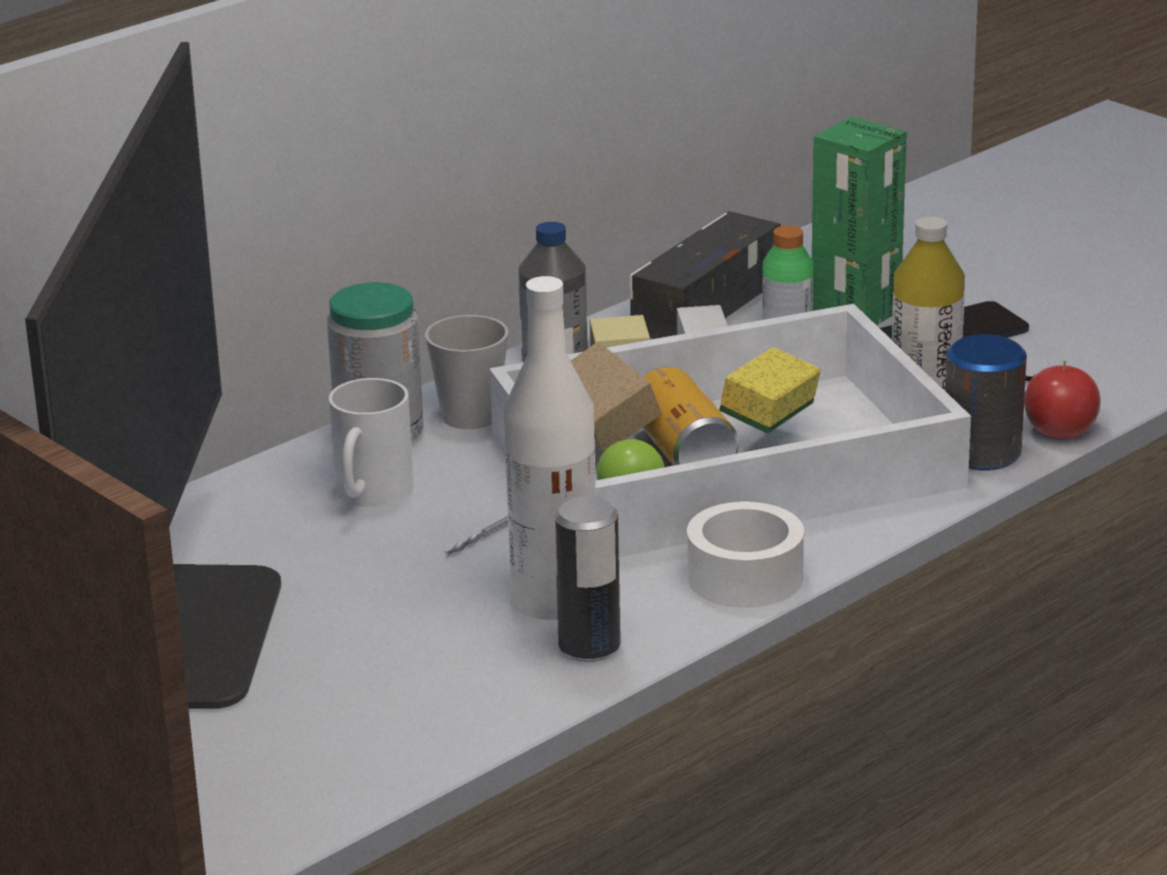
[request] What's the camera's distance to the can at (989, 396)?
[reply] 2.61 metres
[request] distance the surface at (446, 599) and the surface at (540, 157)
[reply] 0.83 metres
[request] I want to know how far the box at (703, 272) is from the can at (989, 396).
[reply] 0.40 metres
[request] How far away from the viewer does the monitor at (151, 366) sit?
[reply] 2.33 metres
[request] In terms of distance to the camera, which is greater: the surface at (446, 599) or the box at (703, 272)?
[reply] The box at (703, 272)
